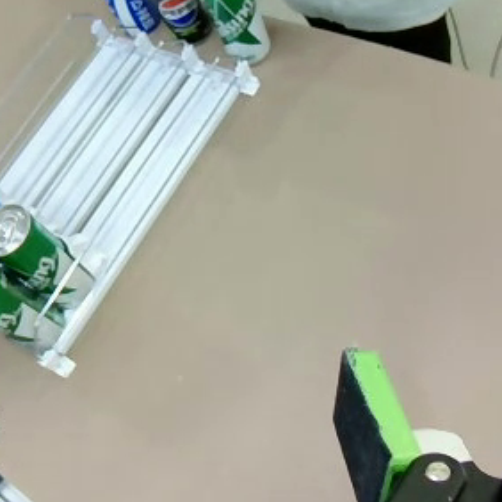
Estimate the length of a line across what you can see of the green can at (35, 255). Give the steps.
Physical span: about 4.8 cm
Opposite edges: (18, 276), (53, 235)
Span in the image = sqrt((53 - 18)^2 + (276 - 235)^2) = 54 px
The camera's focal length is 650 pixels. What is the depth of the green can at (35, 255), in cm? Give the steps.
Distance = focal length * physical span / span in the image = 650 * 4.8 / 54 = 57.8 cm
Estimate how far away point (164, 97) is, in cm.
74.5
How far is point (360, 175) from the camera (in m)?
0.616
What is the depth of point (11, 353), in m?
0.649
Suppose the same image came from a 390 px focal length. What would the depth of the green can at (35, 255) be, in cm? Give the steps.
Distance = focal length * physical span / span in the image = 390 * 4.8 / 54 = 34.7 cm
